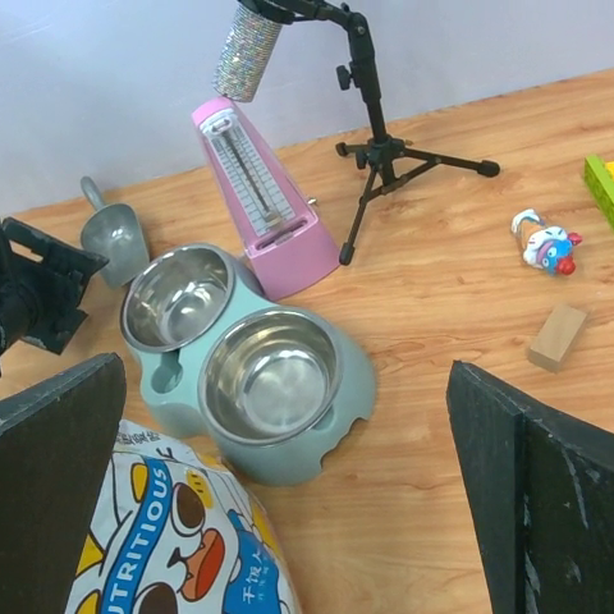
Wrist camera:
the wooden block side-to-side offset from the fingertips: right 21.2 cm
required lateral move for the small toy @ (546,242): right
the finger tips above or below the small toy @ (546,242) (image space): below
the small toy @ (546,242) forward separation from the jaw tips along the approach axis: 26.7 cm
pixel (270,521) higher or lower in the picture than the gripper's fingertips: lower
